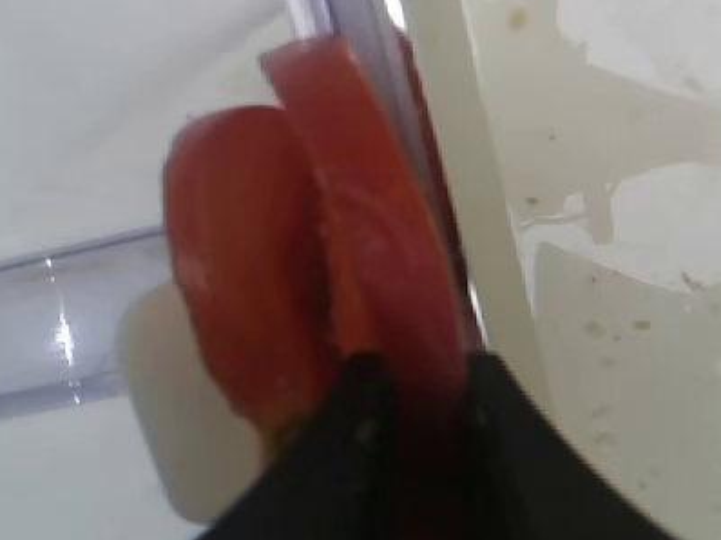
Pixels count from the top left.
[request] Which has more distance from the camera: the tray @ (455,182) or the tomato slice @ (381,347)?
a. the tray
b. the tomato slice
[reply] a. the tray
[request] ok so point (439,64) and point (587,428), which one is further away from the camera in this shot
a. point (587,428)
b. point (439,64)
[reply] a. point (587,428)
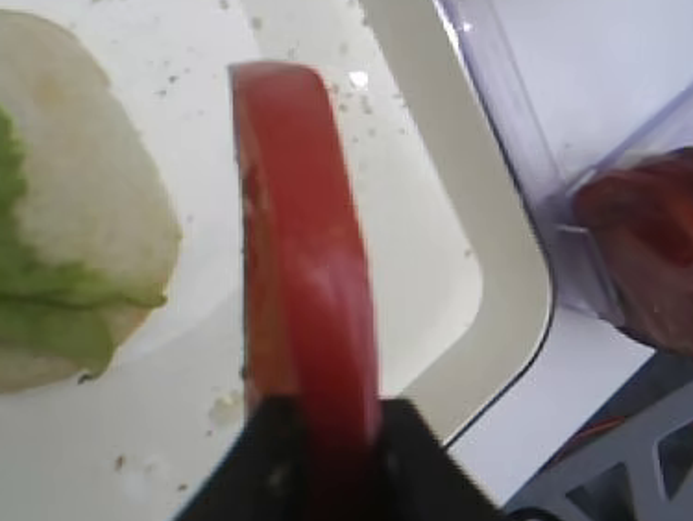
[request] Which has more distance from the camera: point (180,396) or point (265,231)?
a. point (180,396)
b. point (265,231)
[reply] a. point (180,396)
[request] ok so point (335,398) and point (525,444), which one is further away from the camera in this shot
a. point (525,444)
b. point (335,398)
[reply] a. point (525,444)
